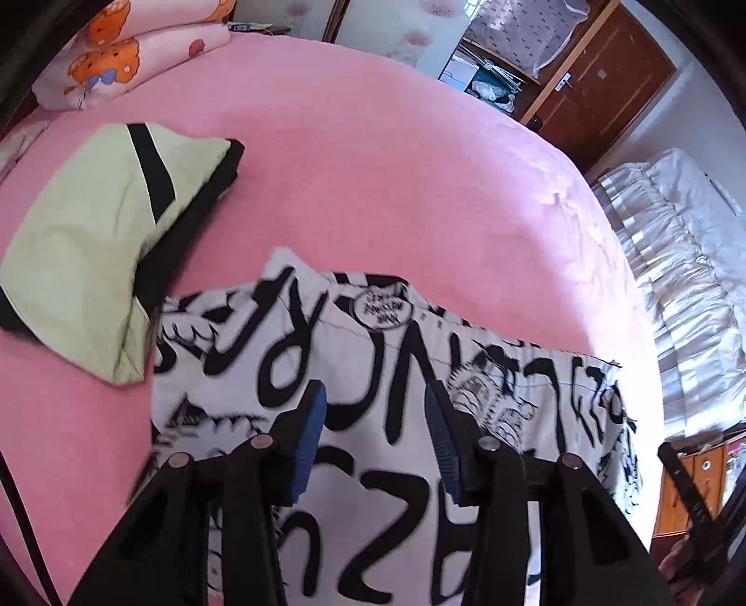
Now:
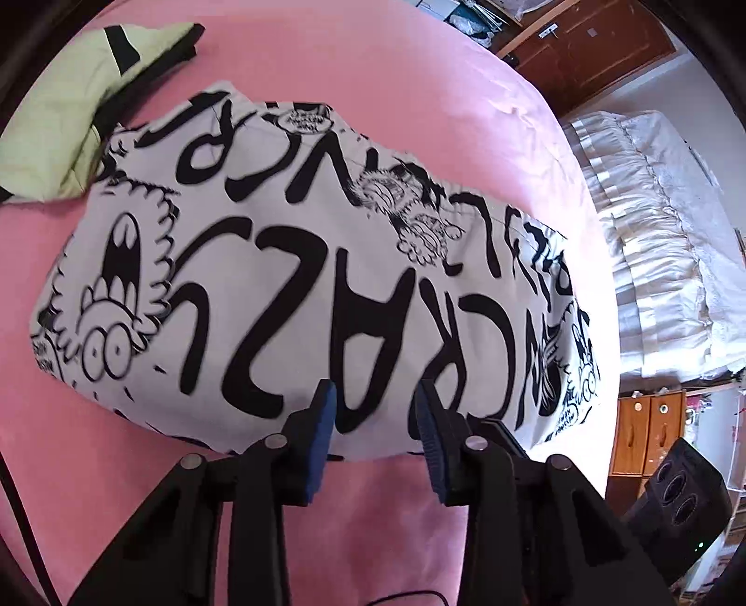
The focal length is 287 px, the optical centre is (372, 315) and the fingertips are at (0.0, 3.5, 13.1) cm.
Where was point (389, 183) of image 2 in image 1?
[474, 384]
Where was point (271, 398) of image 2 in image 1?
[382, 594]
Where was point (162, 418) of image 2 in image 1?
out of view
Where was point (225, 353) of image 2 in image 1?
[339, 566]
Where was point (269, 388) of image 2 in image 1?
[381, 589]
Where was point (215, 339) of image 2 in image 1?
[328, 560]
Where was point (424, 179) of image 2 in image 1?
[502, 362]
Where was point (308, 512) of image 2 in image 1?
out of view
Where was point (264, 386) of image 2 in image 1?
[376, 588]
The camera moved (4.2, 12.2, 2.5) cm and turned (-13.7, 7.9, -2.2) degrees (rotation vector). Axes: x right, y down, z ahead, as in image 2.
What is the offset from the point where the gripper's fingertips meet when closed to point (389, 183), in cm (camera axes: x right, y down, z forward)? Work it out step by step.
Match in image 1: (474, 384)
Lens distortion: too large to triangulate
Estimated depth ≈ 25.8 cm
Right of the camera ≈ 1.6 cm
Down from the camera ≈ -12.8 cm
Offset = (right, down, depth) - fingertips = (1.6, -12.8, 25.8) - (0.0, 3.5, 13.1) = (1.6, -16.3, 12.7) cm
Between the fingers? no
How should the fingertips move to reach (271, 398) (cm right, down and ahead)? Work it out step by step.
Match in image 1: (382, 594)
Lens distortion: too large to triangulate
Estimated depth ≈ 17.0 cm
Right of the camera ≈ -6.5 cm
Down from the camera ≈ 5.3 cm
Offset = (right, down, depth) - fingertips = (-6.5, 5.3, 17.0) - (0.0, 3.5, 13.1) = (-6.5, 1.8, 3.9) cm
Between the fingers? no
